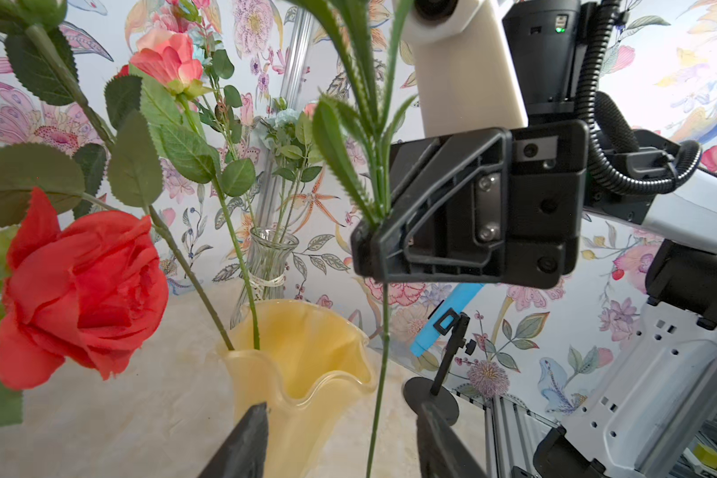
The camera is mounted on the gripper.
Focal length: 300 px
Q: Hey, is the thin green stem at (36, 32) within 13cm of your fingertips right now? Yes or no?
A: No
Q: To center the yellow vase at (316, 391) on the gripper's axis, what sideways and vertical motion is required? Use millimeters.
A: 20mm to the left, 100mm down
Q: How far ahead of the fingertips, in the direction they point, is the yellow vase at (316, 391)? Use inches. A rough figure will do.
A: Approx. 4in
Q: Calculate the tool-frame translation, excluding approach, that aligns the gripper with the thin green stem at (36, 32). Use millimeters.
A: 155mm to the left, 112mm up
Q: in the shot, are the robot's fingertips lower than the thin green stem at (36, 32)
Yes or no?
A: Yes
